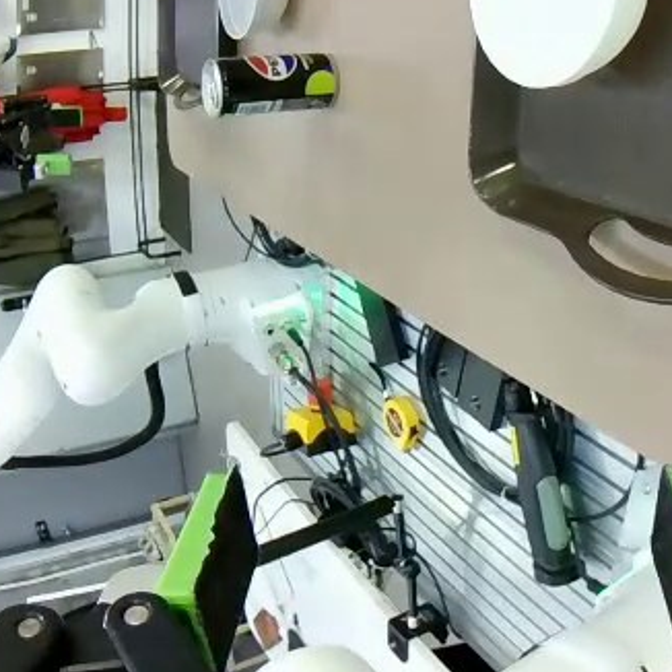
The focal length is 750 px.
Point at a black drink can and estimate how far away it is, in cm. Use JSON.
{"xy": [269, 85], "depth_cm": 62.2}
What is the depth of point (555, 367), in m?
0.487
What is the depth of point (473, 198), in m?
0.527
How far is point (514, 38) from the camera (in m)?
0.379
